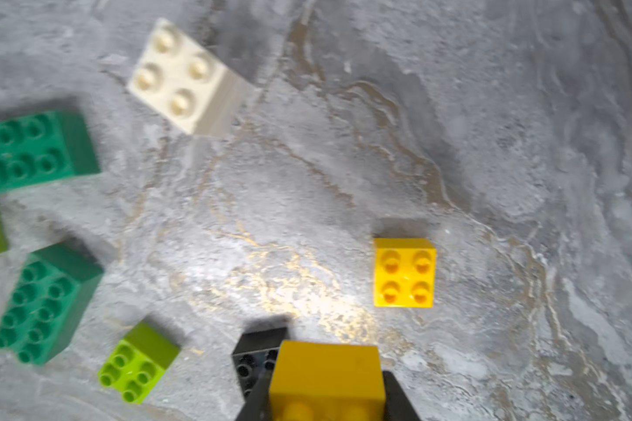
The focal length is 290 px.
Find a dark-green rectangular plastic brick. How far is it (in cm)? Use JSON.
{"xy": [57, 279], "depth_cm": 16.5}
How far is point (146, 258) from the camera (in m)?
0.18
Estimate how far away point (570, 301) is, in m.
0.18
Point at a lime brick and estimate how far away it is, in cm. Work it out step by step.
Location: (139, 361)
Endpoints: (116, 347), (158, 379)
Span in the image = √((158 - 116)² + (379 - 347)²) = 53 px
Real span ≈ 3.0 cm
Distance = focal length · real span / span in the image = 290 · 3.0 / 53 = 16.4 cm
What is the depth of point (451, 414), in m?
0.20
